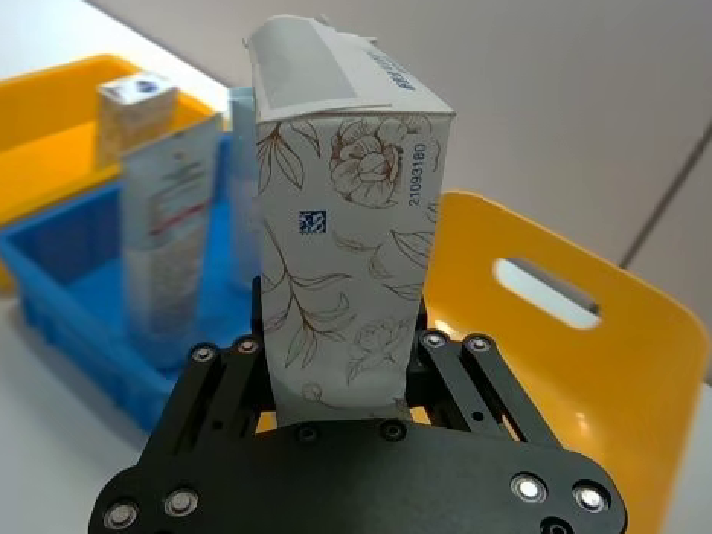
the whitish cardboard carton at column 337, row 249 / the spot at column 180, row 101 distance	19.4 inches
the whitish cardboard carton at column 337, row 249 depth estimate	4.7 inches
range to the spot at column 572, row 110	18.9 inches
